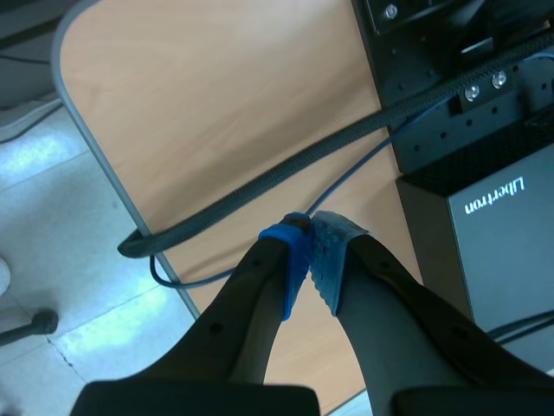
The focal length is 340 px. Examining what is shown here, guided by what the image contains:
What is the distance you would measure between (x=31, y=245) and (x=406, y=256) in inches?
40.46

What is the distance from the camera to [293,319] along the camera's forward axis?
0.355 meters

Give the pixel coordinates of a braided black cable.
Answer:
(286, 169)

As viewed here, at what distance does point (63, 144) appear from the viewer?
906 millimetres

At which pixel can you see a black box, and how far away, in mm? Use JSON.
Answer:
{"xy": [493, 217], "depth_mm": 282}

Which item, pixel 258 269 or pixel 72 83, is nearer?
pixel 258 269

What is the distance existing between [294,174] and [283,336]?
0.564 ft

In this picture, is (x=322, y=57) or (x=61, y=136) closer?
(x=322, y=57)

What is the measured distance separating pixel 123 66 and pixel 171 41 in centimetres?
4.1

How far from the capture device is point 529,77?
329 millimetres

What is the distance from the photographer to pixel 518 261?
0.992ft

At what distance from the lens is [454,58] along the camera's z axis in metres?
0.300

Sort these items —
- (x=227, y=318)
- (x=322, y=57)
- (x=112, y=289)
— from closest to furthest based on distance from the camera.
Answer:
(x=227, y=318)
(x=322, y=57)
(x=112, y=289)

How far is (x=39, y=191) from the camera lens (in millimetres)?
925

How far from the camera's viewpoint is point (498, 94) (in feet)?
1.047

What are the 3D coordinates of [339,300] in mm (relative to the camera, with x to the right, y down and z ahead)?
(19, 28, 111)

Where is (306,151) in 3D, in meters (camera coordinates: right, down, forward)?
(0.022, -0.052, 0.279)

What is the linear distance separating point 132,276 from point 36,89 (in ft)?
1.829

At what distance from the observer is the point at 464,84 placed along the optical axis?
0.265 metres
